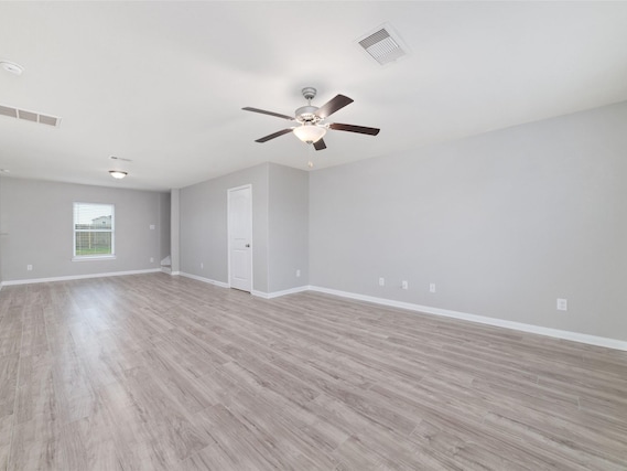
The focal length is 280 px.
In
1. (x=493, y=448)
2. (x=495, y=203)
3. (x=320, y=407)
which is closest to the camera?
(x=493, y=448)

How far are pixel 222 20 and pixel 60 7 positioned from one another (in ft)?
2.94

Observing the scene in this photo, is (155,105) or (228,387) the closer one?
(228,387)

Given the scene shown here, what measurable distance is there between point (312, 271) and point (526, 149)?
157 inches

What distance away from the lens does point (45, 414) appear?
1806mm

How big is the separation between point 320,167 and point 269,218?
146 centimetres

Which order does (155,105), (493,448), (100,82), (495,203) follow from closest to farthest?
(493,448) → (100,82) → (155,105) → (495,203)

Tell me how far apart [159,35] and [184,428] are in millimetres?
2501

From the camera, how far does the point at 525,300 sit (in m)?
3.37

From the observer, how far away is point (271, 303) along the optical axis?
467 cm

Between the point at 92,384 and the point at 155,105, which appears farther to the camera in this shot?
the point at 155,105

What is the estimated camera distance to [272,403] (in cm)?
196

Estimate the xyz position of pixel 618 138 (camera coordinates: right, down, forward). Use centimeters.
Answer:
(311, -99, 287)

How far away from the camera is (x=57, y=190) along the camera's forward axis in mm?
6834

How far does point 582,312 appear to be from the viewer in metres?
3.04

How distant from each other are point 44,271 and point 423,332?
861 centimetres

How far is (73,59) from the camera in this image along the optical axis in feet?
6.63

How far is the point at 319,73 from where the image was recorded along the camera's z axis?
223 cm

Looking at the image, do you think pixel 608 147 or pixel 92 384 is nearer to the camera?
pixel 92 384

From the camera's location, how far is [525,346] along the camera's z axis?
9.58 ft

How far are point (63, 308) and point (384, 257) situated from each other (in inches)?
207

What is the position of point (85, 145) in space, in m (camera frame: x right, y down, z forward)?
(-3.30, -1.31, 3.96)

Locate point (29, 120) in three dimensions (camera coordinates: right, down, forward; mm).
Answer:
(-3203, -1290, 3075)
